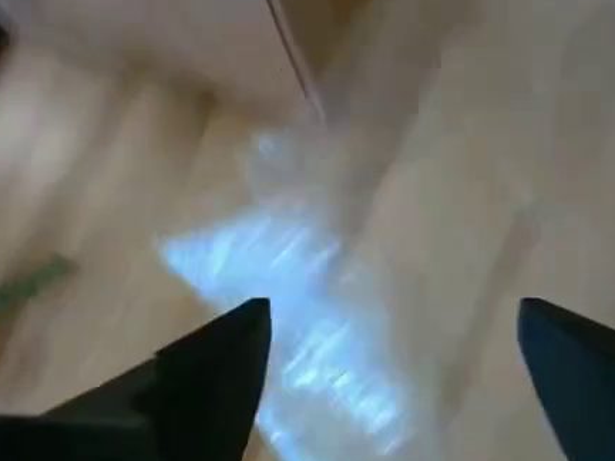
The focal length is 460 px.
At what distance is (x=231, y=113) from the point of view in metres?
0.37

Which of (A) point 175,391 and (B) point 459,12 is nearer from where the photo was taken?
(A) point 175,391

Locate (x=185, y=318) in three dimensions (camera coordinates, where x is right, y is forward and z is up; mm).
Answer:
(-87, 342, -63)

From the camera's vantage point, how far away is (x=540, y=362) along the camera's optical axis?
9.2 cm

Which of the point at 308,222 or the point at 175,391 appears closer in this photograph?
the point at 175,391

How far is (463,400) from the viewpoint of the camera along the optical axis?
0.30 m

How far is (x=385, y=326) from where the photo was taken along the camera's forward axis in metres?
0.32

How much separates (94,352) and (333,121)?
0.802 feet

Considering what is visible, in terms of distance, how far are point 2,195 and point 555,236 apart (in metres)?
0.42

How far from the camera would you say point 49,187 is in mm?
379

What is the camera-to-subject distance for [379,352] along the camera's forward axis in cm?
31.5

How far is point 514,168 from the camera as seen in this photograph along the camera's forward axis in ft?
1.07

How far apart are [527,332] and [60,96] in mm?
407

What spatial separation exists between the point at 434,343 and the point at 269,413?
124 mm

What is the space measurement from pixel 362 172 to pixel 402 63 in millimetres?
95

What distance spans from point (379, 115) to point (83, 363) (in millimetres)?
284

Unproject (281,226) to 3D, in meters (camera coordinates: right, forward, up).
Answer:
(-0.018, 0.344, 0.003)

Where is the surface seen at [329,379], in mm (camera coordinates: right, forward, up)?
(16, 317, -103)

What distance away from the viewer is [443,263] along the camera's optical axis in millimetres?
321

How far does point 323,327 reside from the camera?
0.33 metres
